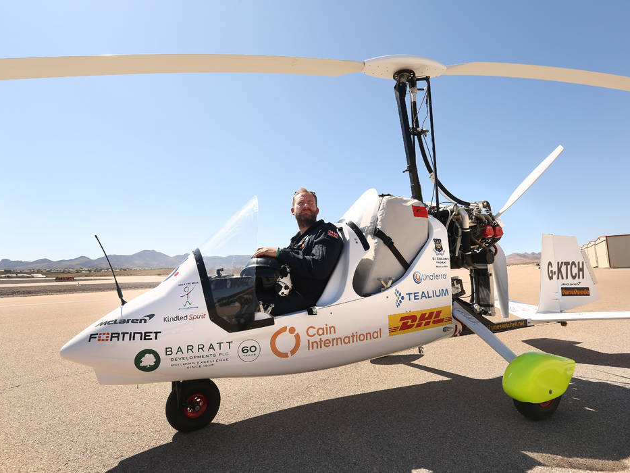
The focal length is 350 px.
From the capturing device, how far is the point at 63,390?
4402 millimetres

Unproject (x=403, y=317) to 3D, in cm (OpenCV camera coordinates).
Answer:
(94, 86, 370)

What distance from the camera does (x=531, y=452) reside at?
2.67m

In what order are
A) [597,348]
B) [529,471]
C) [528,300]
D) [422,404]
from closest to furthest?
1. [529,471]
2. [422,404]
3. [597,348]
4. [528,300]

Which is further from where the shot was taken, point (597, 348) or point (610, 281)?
point (610, 281)

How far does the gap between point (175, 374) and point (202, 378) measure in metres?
0.26

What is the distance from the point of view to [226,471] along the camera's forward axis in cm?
248

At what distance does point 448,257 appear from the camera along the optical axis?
420 centimetres

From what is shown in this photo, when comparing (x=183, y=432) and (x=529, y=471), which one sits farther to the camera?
(x=183, y=432)

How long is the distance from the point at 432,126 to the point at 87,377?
6047 mm

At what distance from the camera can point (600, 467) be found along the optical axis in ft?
7.98

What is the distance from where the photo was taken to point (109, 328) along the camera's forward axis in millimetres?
2740

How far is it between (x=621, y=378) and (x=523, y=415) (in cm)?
219

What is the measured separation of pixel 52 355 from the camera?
6193 millimetres

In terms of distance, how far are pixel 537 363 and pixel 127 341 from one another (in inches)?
141

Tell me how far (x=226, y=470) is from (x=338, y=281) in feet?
5.83

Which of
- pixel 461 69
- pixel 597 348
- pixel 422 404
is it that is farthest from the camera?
pixel 597 348

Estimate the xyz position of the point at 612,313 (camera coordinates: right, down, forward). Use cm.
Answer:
(401, 104, 469)

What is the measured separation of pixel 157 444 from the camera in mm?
2943

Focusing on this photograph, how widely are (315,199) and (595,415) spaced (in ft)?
11.6

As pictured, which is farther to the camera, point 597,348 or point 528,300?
point 528,300

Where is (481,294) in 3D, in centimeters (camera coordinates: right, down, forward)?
(243, 85, 507)

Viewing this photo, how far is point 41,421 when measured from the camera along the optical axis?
3.49 meters
